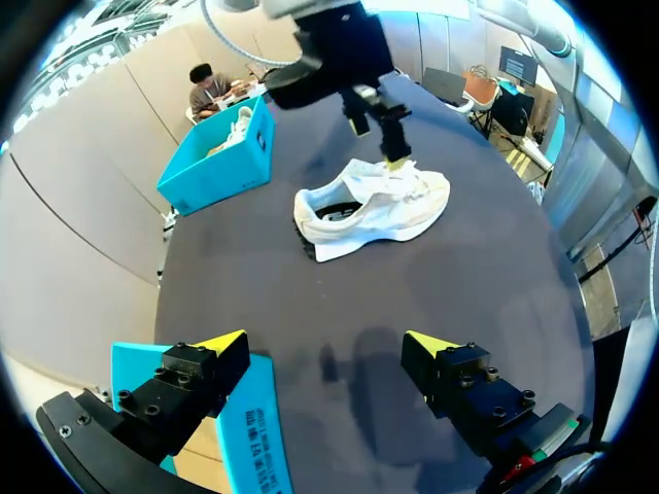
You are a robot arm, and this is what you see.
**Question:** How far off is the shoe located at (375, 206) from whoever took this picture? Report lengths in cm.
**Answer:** 29.9 cm.

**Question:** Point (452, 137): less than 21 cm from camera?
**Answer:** no

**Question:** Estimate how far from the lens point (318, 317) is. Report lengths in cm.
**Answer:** That's 33.4 cm.

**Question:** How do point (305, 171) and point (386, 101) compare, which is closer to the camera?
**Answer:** I'd say point (386, 101).

